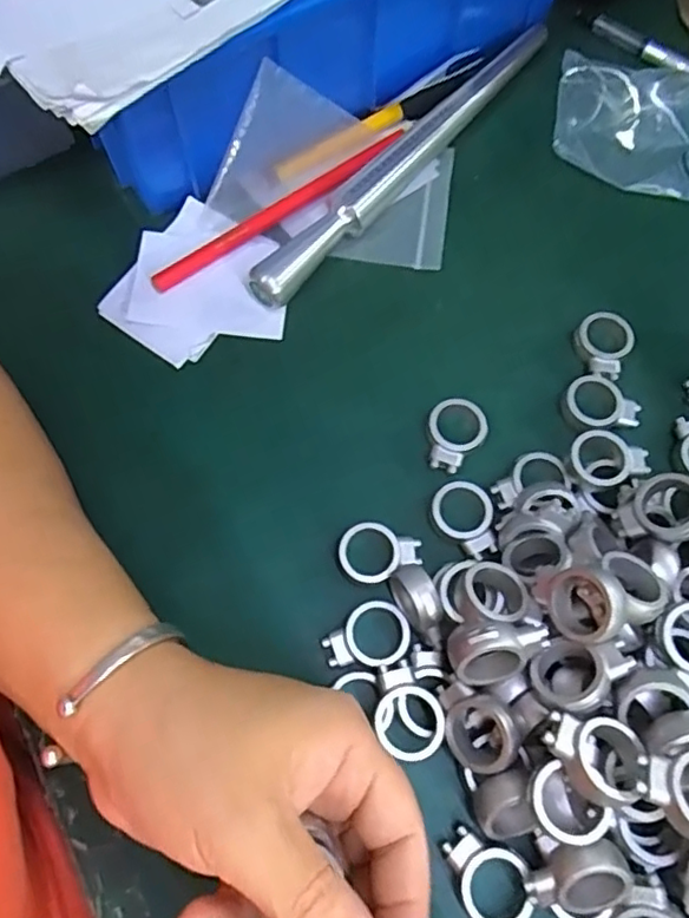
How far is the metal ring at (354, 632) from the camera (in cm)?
25.8
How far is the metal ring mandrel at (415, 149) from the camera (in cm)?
34.3
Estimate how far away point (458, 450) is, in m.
0.29
